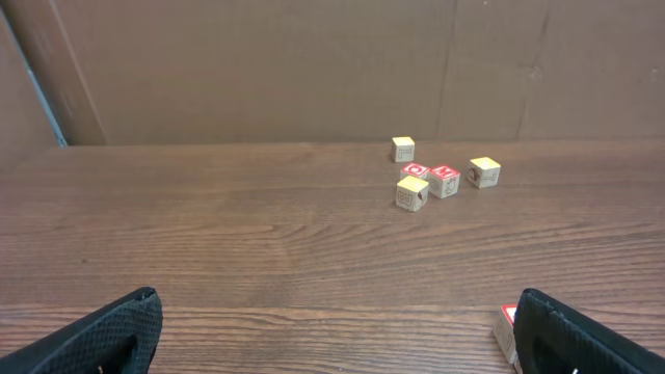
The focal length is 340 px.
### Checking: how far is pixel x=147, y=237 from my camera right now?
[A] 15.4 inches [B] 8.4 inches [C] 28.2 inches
A

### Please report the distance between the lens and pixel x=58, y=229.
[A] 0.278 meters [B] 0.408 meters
B

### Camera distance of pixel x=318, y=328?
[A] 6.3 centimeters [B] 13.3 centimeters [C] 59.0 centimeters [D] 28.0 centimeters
D

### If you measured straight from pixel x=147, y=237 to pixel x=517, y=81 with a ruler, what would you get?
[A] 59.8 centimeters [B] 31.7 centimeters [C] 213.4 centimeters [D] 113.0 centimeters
A

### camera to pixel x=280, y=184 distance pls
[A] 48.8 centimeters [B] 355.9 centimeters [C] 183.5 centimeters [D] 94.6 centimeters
A

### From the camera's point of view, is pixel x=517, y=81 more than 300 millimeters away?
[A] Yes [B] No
A

